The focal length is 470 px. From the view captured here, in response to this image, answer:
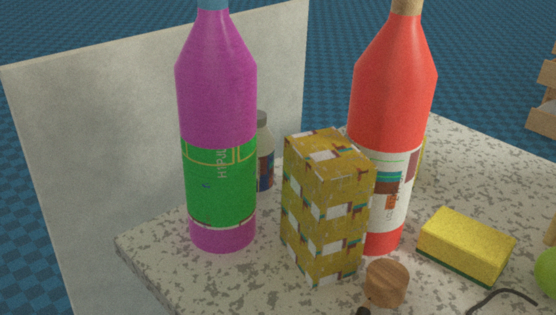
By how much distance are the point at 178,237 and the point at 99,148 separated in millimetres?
345

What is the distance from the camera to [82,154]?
2.801 feet

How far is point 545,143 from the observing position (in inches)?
81.56

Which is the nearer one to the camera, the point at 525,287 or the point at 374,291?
the point at 374,291

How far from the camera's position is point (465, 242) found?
56.7cm

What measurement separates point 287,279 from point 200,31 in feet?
0.98

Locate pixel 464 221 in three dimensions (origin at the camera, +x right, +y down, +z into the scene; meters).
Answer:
(0.236, 0.081, 0.599)

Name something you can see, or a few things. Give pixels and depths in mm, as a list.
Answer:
- box (325,204): 485 mm
- bottle (392,117): 491 mm
- sponge (465,247): 560 mm
- cylinder (386,283): 520 mm

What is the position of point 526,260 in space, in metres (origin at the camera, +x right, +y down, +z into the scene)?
(0.316, 0.130, 0.602)

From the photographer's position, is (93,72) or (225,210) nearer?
(225,210)

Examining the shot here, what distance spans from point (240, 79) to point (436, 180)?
39.7cm

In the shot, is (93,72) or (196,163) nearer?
(196,163)

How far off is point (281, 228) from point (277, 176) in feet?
0.48

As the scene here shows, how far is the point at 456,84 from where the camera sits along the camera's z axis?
2567 mm

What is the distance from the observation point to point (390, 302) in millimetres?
525

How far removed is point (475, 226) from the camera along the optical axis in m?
0.59

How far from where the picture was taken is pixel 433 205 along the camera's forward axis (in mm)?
689

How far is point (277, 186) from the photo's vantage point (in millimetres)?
717
